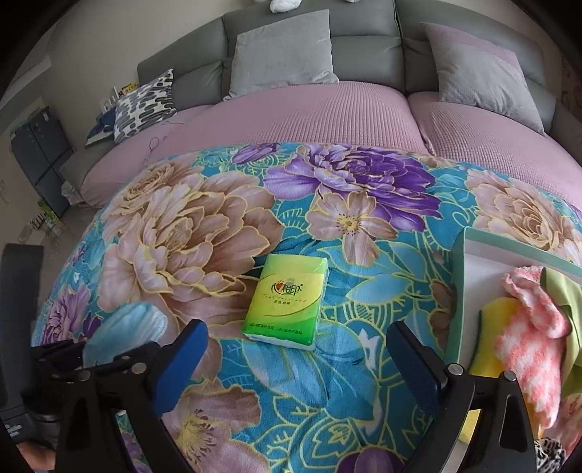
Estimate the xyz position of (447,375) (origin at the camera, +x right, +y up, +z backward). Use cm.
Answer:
(5.7, -4.4, -6.0)

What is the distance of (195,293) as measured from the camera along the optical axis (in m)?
0.186

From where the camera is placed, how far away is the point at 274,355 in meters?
0.145

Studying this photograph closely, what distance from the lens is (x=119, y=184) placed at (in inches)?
24.01

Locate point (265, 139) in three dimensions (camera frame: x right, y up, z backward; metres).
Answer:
(-0.052, 0.206, -0.353)

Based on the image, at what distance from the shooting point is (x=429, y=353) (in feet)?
0.243

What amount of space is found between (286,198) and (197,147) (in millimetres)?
312

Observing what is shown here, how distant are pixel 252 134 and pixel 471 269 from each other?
411 millimetres

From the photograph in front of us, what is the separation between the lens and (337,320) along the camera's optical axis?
152mm

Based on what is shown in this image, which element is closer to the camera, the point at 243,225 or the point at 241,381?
the point at 241,381

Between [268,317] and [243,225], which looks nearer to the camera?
[268,317]

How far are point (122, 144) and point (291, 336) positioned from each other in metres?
1.217

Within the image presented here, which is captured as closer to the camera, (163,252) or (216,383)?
(216,383)

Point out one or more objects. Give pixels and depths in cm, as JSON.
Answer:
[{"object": "green tissue pack", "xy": [287, 298], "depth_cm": 14.3}]

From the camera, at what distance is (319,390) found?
0.413ft

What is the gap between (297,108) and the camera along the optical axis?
0.419 m

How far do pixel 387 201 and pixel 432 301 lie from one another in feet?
0.362

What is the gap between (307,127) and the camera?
354 mm
